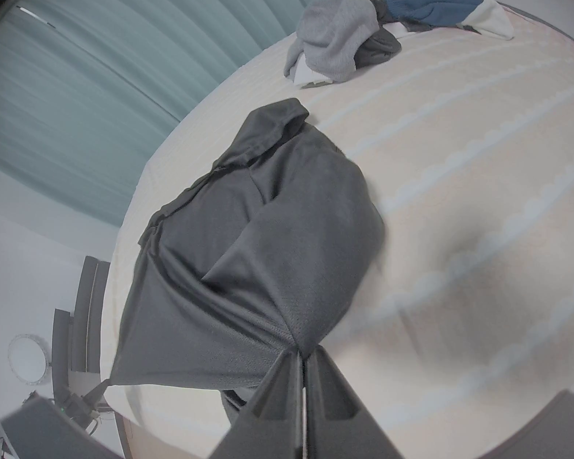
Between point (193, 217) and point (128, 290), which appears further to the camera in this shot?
point (128, 290)

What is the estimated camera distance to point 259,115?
250 mm

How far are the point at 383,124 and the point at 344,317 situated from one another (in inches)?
8.06

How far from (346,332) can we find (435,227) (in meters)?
0.11

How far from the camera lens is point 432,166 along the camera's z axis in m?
0.14

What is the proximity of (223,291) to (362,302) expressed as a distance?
144 mm

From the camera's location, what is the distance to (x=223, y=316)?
183 millimetres

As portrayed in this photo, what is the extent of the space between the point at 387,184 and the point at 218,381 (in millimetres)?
260

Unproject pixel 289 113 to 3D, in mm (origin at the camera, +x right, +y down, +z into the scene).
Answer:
(2, -151, 227)

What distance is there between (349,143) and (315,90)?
0.17 m

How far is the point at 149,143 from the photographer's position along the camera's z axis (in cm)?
132.4

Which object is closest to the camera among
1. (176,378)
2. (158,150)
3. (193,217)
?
(176,378)

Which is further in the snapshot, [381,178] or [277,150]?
[277,150]

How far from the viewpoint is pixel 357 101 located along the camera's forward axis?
0.22 meters

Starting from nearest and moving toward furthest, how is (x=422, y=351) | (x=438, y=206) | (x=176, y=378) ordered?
(x=422, y=351) → (x=438, y=206) → (x=176, y=378)

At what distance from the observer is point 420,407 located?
0.07 meters

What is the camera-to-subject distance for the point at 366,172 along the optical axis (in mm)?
173

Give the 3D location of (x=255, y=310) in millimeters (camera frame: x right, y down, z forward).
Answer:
(-29, 73, 162)

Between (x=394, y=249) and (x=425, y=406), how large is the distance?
0.389 feet

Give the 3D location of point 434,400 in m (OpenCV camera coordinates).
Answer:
(0.098, 0.112, 0.072)

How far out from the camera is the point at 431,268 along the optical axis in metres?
0.11

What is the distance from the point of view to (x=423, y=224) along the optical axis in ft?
0.41
